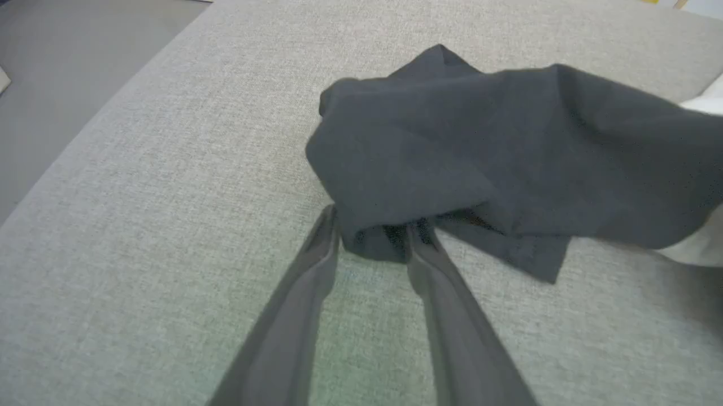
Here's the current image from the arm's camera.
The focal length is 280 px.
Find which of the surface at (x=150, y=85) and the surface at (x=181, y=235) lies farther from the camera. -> The surface at (x=150, y=85)
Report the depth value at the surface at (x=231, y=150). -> 6.1 in
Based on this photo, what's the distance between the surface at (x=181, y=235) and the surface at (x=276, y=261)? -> 2.0 in
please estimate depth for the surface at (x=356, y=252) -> 4.7 in
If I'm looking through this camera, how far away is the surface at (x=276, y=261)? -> 4.8 in
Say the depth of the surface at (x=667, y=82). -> 6.8 in
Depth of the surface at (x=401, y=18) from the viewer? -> 8.4 in
